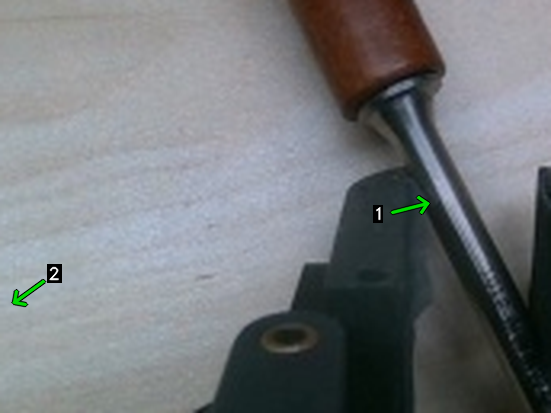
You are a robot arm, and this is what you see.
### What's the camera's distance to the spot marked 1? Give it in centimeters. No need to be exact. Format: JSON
{"answer_cm": 9}

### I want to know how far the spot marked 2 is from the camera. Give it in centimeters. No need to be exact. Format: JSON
{"answer_cm": 12}

